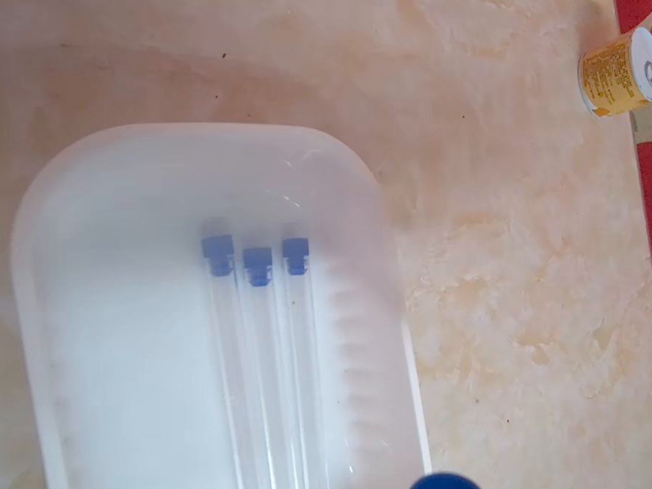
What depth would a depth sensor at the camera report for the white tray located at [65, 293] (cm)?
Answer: 25.9 cm
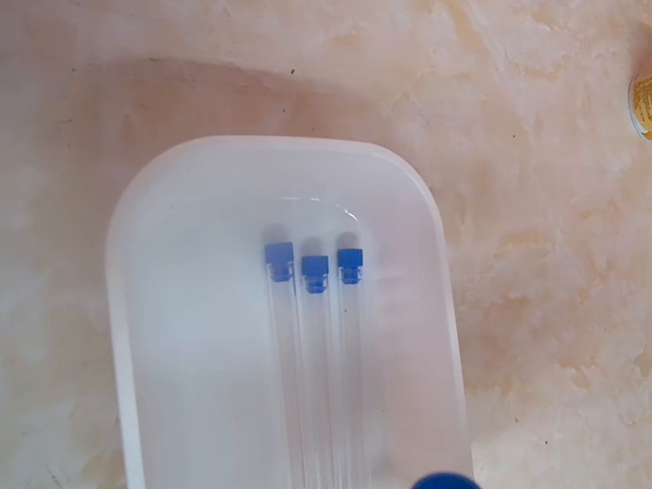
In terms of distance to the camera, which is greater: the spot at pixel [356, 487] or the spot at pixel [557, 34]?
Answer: the spot at pixel [557, 34]
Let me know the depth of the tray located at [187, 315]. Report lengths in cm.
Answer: 27.6 cm
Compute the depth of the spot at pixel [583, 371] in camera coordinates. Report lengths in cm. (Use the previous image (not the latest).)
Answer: 45.6 cm
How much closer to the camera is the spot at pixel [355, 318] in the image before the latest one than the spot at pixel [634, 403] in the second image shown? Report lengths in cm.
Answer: 14.1 cm
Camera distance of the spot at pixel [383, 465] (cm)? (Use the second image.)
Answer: 31.4 cm
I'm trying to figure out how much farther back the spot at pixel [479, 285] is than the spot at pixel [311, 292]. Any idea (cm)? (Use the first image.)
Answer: 8.1 cm
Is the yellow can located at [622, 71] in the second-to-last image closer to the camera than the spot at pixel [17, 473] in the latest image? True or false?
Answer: false
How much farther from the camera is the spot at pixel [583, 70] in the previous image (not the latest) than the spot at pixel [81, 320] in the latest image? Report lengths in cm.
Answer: 24.6 cm
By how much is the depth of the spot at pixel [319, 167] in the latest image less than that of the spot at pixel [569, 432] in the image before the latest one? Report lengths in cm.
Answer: 16.3 cm
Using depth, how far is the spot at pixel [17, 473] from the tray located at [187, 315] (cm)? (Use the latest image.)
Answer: 8.9 cm
